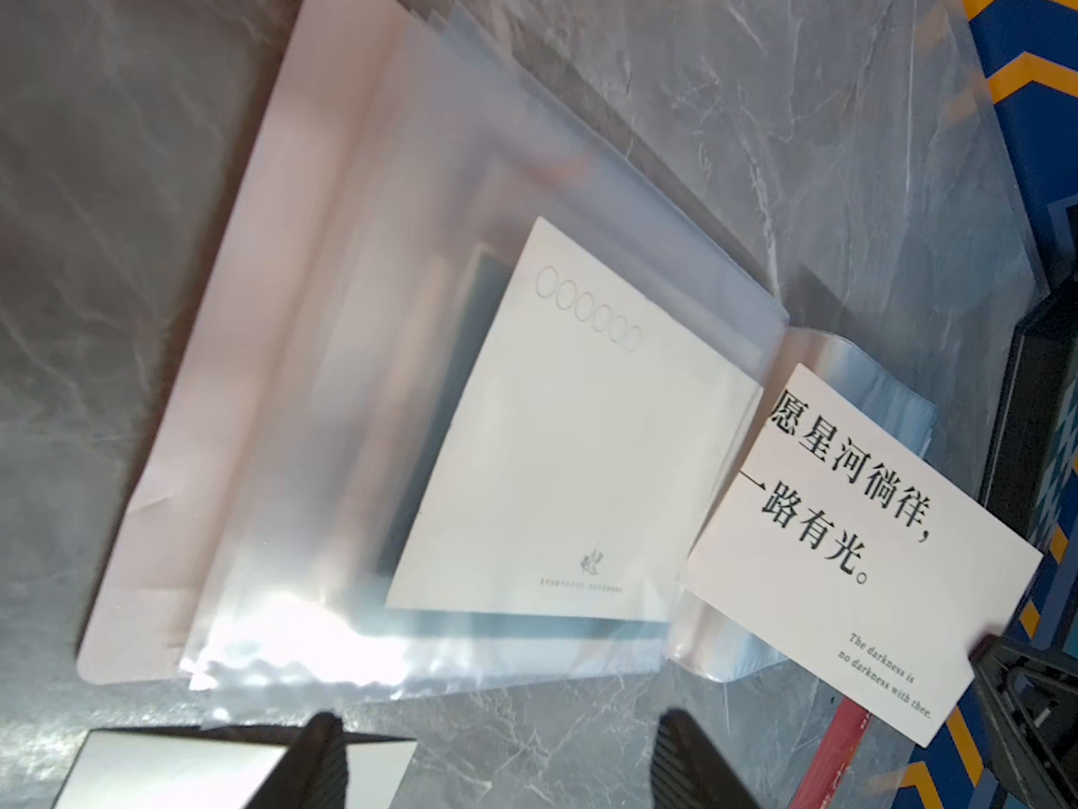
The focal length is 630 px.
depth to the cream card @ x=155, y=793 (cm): 14.1
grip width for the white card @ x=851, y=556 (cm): 9.2
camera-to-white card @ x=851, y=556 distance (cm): 25.5
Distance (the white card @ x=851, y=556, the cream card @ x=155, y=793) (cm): 24.9
